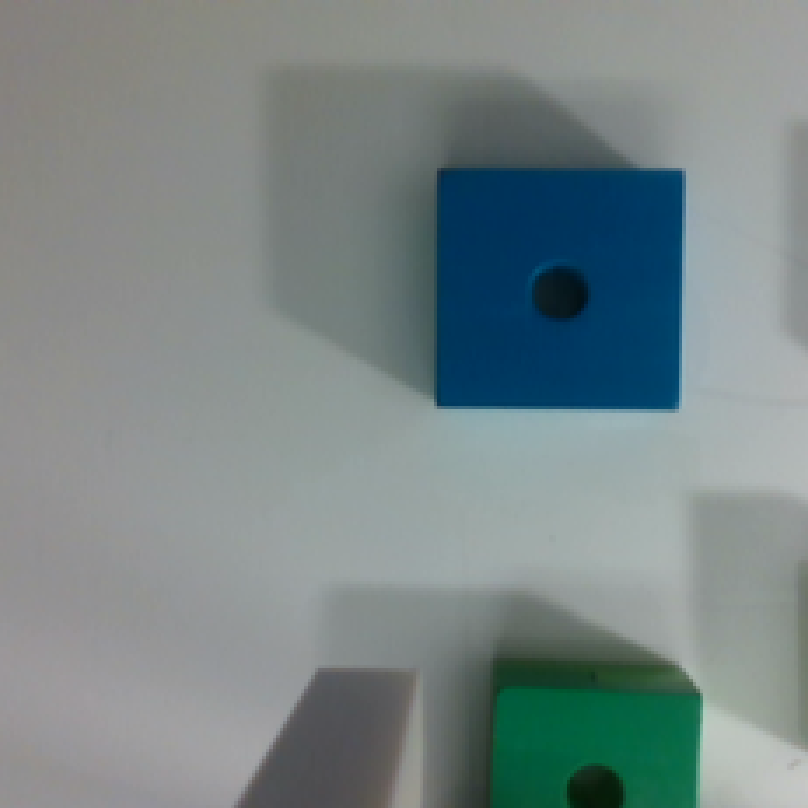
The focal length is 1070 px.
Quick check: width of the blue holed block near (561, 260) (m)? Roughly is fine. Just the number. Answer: 0.07
